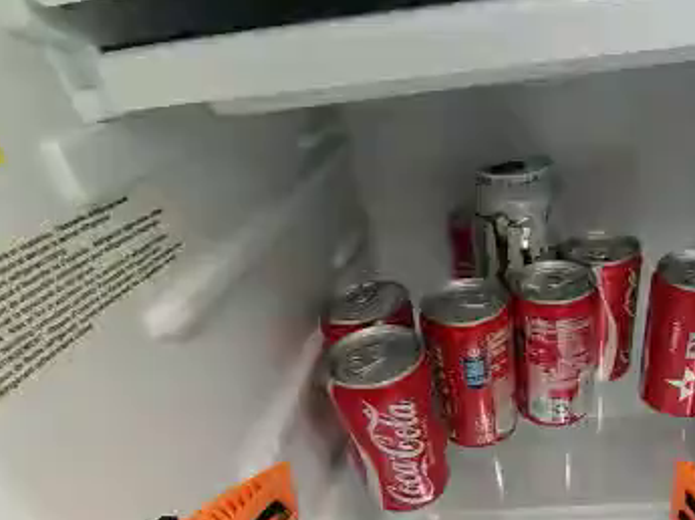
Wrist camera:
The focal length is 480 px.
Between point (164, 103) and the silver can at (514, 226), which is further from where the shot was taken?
silver can at (514, 226)

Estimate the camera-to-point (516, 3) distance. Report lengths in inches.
5.6

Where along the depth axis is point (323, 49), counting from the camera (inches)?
6.4

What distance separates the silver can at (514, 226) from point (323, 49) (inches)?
7.8

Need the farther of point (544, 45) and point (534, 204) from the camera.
point (534, 204)

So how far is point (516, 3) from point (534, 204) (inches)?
7.4

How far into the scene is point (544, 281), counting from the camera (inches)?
11.3

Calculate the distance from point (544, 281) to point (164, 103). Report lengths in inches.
8.3

